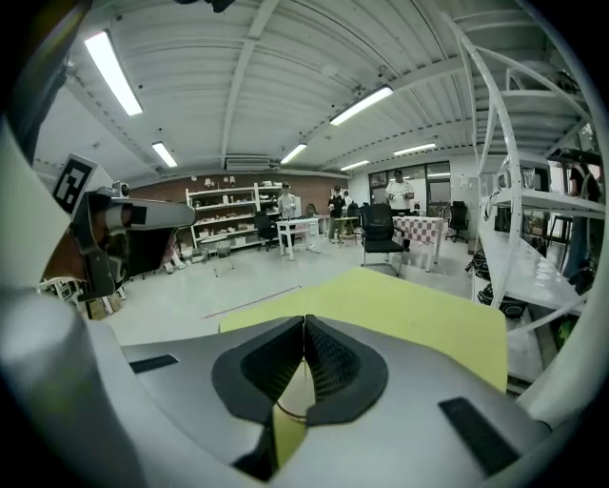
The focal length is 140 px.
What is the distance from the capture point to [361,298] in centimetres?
44.8

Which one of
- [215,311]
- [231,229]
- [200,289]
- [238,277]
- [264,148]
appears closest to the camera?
[215,311]

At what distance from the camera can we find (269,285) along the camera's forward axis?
1972 mm

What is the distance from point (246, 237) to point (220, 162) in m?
2.395

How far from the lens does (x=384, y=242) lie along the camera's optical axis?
182.9cm

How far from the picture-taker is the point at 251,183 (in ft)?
14.115

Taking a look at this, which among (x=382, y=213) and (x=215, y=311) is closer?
(x=215, y=311)

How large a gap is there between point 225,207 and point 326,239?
10.624 ft

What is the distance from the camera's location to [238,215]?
13.043 feet

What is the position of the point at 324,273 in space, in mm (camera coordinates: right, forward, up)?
(276, 2213, -415)

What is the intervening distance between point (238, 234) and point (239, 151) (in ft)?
7.850

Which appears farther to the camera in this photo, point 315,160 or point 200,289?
point 315,160

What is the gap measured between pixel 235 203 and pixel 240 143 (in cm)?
159.3

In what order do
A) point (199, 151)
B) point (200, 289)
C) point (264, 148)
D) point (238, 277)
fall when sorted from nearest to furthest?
point (200, 289) → point (238, 277) → point (199, 151) → point (264, 148)

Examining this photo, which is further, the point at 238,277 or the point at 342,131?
the point at 342,131

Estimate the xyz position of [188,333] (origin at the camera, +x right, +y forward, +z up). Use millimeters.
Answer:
(-1144, 1052, -846)

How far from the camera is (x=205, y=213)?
363.3cm

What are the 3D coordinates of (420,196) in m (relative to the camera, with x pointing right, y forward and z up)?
(3.863, 4.024, 1.682)

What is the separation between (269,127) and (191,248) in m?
3.627

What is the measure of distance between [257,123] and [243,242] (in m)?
3.067

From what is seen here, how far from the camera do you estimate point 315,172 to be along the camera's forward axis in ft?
16.887

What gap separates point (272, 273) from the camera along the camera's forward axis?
237.0 cm

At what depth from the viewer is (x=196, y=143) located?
2.294 meters
